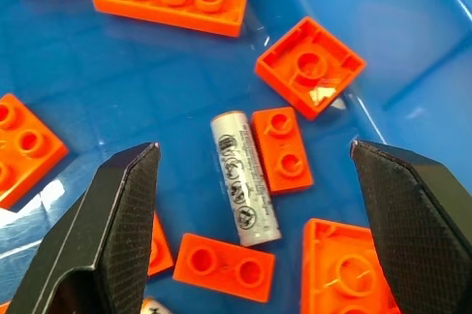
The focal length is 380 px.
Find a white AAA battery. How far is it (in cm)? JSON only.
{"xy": [247, 192], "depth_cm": 13.7}
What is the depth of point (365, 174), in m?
0.095
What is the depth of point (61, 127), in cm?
15.1
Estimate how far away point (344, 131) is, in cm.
15.5
